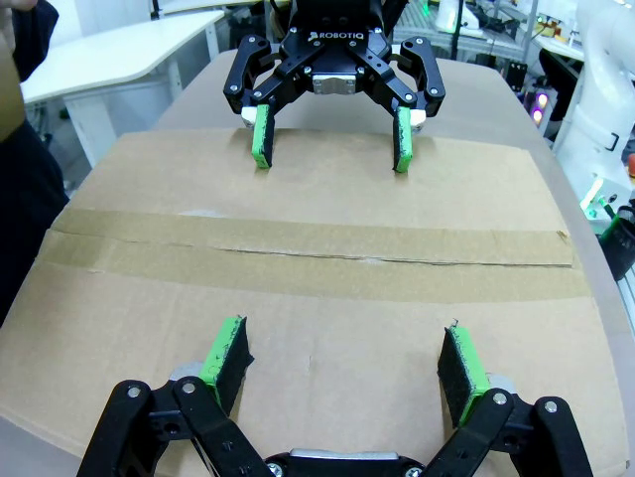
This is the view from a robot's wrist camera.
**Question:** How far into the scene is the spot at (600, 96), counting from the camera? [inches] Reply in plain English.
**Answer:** Depth: 17.2 inches.

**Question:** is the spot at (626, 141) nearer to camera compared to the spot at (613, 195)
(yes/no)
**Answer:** Yes.

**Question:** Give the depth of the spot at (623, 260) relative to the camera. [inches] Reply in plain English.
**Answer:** It's about 17.6 inches away.

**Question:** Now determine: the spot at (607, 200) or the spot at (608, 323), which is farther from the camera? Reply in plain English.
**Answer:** The spot at (607, 200) is further away.

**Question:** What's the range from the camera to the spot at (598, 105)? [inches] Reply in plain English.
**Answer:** I'd say 17.8 inches.

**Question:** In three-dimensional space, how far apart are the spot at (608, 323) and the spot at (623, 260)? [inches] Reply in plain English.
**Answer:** Best guess: 12.1 inches.

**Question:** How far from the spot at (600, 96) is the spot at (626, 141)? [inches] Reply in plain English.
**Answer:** About 3.8 inches.

